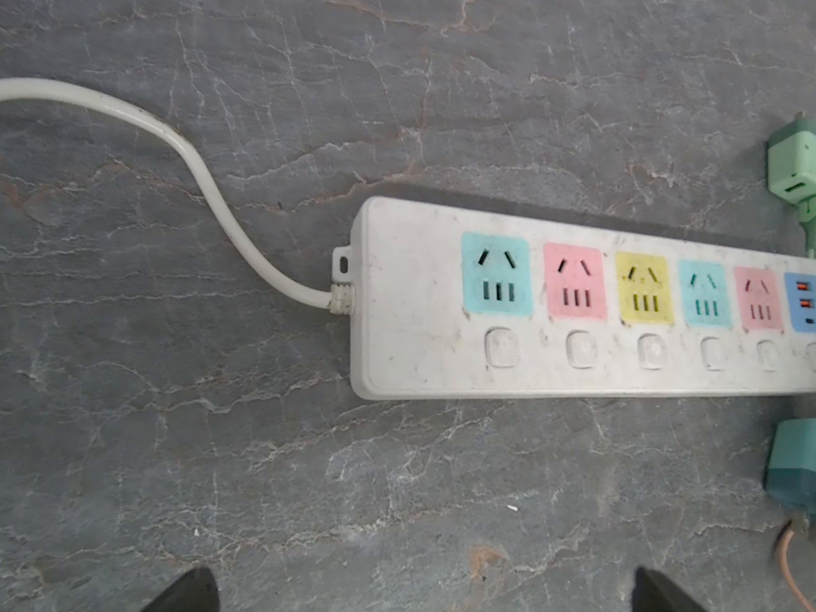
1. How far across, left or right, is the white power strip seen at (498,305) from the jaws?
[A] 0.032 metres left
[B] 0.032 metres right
B
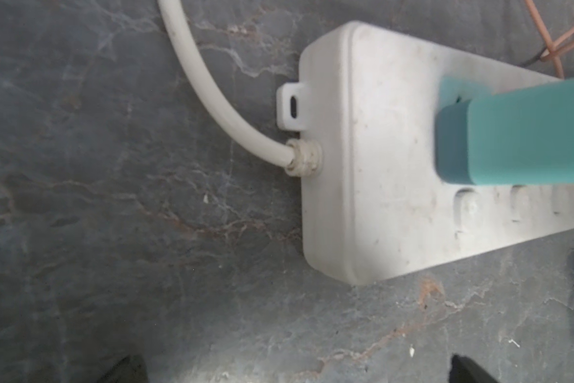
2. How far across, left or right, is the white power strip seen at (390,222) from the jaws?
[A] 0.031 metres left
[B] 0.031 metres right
B
